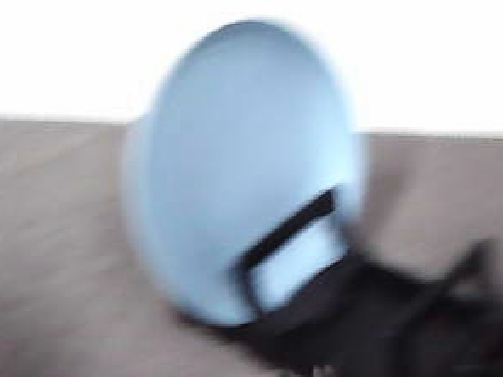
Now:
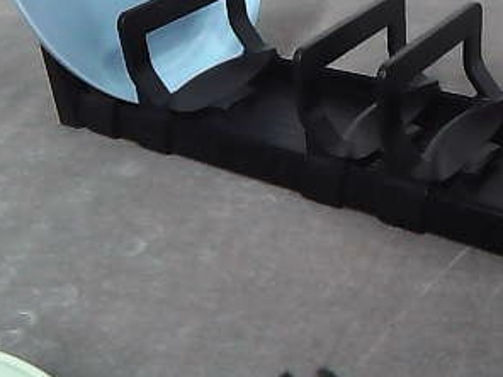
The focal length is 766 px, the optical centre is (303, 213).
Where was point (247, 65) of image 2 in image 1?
[343, 271]
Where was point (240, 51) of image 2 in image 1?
[337, 254]
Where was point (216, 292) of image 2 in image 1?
out of view
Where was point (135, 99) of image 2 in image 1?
[242, 323]
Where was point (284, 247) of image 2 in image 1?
out of view
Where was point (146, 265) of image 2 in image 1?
out of view
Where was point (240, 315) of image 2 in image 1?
out of view
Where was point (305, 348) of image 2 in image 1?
out of view
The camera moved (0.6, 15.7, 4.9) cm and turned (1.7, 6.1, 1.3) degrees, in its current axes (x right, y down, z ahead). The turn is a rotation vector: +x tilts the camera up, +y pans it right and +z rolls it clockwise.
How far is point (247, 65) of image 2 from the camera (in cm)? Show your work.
In image 1: (343, 271)
Lens distortion: small
Without the rotation = (343, 271) rotated by (-1.7, -6.1, -1.3) degrees = (263, 294)
Parallax in y = 294 - 65 = 229 px
Pixels from centre = 294 - 213 = 81 px
Depth = (focal length × move down - pixels from centre × move ahead) / parallax = (766 × 15.7 - 81 × 4.9) / 229 = (12026.2 - 396.9) / 229 = 11629.3 / 229 = 50.8 cm
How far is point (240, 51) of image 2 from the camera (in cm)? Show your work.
In image 1: (337, 254)
Lens distortion: small
Without the rotation = (337, 254) rotated by (-1.7, -6.1, -1.3) degrees = (257, 277)
Parallax in y = 277 - 51 = 226 px
Pixels from centre = 277 - 213 = 64 px
Depth = (focal length × move down - pixels from centre × move ahead) / parallax = (766 × 15.7 - 64 × 4.9) / 226 = (12026.2 - 313.6) / 226 = 11712.6 / 226 = 51.8 cm
